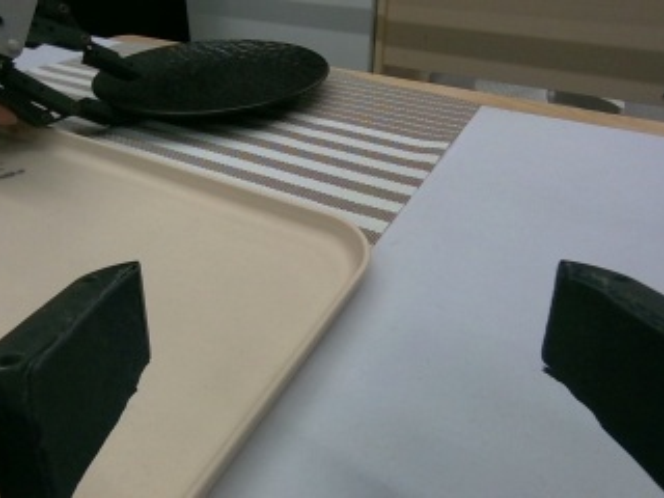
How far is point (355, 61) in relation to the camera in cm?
148.6

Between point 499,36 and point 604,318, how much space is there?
1.42 metres

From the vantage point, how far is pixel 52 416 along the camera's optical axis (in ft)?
0.19

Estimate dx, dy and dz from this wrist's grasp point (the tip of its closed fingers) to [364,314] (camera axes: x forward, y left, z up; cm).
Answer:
(8.7, -1.2, -2.2)

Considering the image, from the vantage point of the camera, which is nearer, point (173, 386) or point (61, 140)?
point (173, 386)

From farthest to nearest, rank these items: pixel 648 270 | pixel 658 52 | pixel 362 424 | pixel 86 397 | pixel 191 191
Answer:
pixel 658 52 > pixel 191 191 > pixel 648 270 > pixel 362 424 > pixel 86 397

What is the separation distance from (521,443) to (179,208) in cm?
20.5

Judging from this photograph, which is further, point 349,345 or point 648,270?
point 648,270

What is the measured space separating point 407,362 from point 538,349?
0.05m

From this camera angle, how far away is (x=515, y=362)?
181 millimetres

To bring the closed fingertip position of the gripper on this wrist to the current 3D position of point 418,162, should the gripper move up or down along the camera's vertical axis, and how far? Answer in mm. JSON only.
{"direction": "up", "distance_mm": 65}

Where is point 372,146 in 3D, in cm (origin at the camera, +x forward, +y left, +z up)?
(33.0, -2.9, 7.5)

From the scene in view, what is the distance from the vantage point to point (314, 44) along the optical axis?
150.8 cm

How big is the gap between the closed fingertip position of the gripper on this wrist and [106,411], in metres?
0.06

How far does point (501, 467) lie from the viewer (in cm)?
14.7

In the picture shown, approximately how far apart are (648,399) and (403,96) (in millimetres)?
374

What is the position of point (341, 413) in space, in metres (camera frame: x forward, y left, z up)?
(0.160, -0.003, -0.059)

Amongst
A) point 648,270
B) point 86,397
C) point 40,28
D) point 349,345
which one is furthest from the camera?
point 40,28

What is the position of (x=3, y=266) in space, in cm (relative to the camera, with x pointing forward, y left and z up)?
(21.5, 16.5, -0.9)

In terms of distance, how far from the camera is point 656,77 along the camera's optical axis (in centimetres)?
118.7

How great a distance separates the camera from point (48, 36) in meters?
0.30

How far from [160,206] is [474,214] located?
0.596 feet

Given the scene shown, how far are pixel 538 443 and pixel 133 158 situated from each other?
272 millimetres

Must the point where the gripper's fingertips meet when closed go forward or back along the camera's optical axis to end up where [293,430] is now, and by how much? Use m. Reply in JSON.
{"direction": "forward", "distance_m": 0.042}

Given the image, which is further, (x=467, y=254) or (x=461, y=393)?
(x=467, y=254)

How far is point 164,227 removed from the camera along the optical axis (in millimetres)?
243

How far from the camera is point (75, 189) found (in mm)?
273
